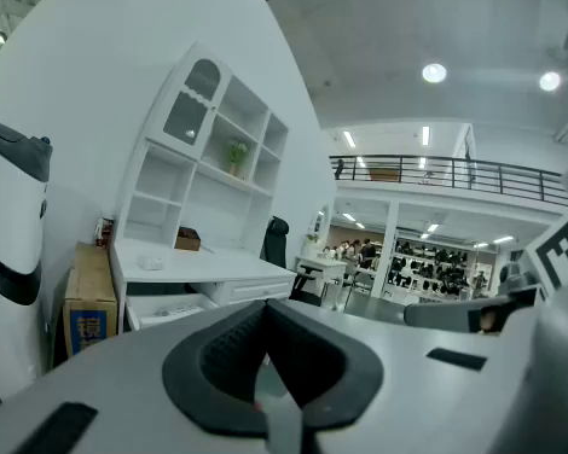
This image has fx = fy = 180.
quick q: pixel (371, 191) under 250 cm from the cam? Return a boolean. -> False
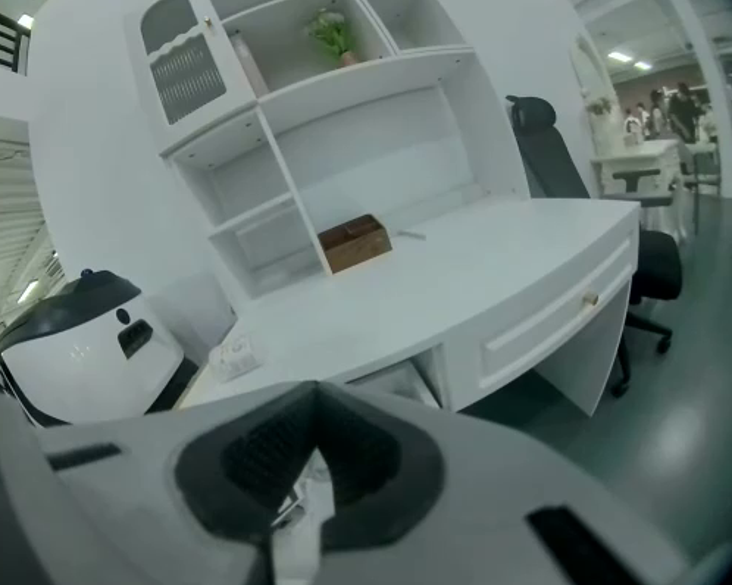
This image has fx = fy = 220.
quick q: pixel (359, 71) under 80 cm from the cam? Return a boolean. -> True
